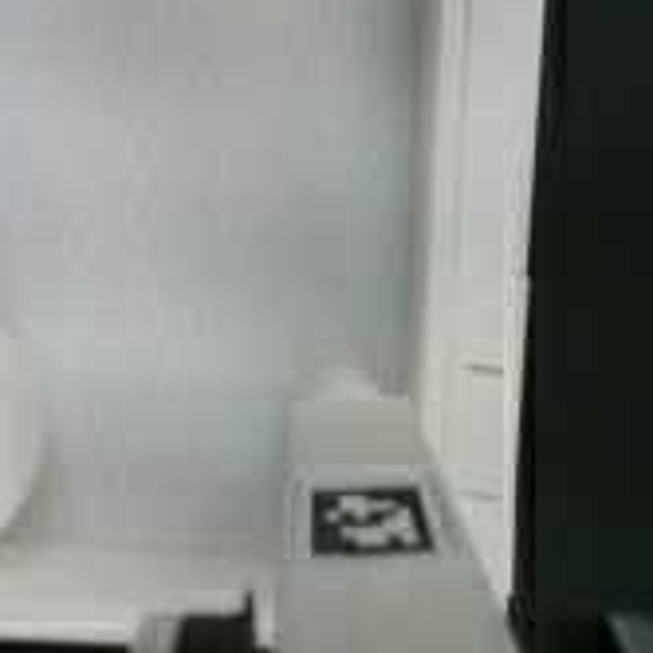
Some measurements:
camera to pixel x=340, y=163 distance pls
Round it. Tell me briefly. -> From where the picture was taken, pixel x=340, y=163 is about 19 cm away.
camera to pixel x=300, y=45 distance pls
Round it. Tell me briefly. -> From where the picture was taken, pixel x=300, y=45 is about 18 cm away.
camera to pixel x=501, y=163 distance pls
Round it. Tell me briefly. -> From where the picture was taken, pixel x=501, y=163 is about 17 cm away.
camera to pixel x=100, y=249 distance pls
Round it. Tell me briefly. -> From where the picture was taken, pixel x=100, y=249 is about 18 cm away.
